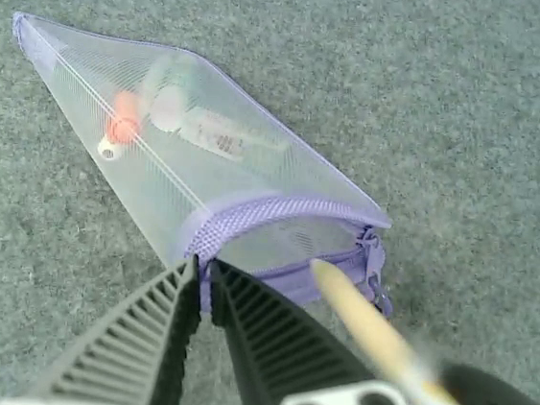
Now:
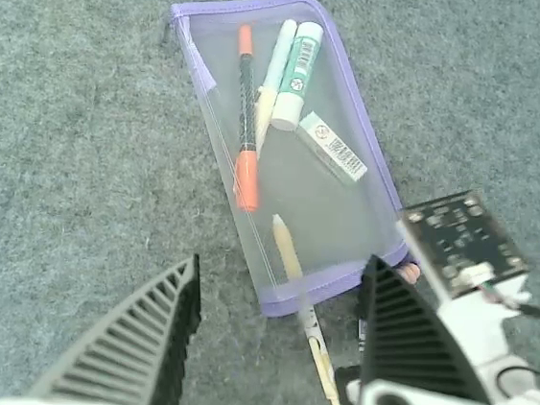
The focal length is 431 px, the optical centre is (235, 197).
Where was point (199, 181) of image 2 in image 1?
[69, 197]
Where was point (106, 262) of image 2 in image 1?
out of view
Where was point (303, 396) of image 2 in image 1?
hidden
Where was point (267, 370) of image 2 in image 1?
[198, 360]
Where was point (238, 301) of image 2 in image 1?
hidden
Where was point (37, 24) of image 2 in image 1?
out of view
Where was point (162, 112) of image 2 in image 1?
[6, 138]
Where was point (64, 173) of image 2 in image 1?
out of view
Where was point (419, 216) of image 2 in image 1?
moved
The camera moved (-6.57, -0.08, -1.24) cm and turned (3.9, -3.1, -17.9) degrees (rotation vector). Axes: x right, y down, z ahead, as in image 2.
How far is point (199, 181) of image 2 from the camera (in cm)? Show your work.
Match in image 1: (69, 197)
Lens distortion: small
Corrected for the turn = (69, 197) rotated by (-3.9, 3.1, 17.9) degrees = (98, 179)
Disparity in x = 98 - 199 = -101 px
Pixels from centre = 98 - 235 = -137 px
Depth = (focal length · move right - pixels from centre · move ahead) / disparity = (431 · (-6.57) - (-137) · (-1.24)) / (-101) = (-2831.67 - 169.88) / (-101) = -3001.55 / (-101) = 29.7 cm
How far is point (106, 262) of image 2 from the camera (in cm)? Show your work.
Match in image 1: out of view, so can't triangulate
Depth ≈ 27.9 cm
